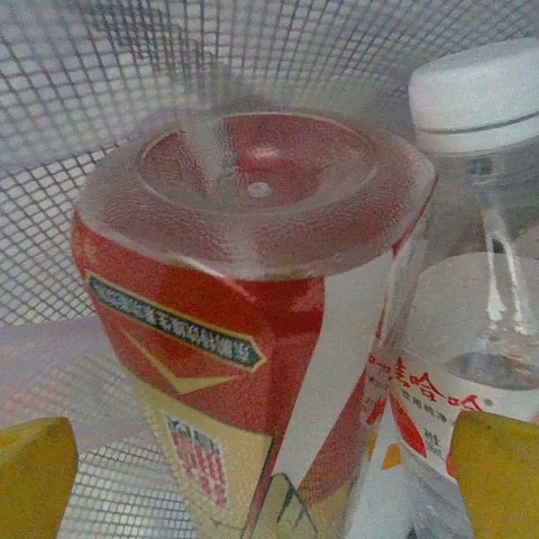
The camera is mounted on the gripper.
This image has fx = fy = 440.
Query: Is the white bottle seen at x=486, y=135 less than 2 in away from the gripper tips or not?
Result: nope
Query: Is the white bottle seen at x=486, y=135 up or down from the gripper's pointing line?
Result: up
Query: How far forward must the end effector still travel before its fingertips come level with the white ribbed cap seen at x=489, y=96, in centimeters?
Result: 3.2
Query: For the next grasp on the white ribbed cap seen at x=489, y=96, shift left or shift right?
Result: right
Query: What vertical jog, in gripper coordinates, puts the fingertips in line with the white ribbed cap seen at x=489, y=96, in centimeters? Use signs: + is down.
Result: -6.6
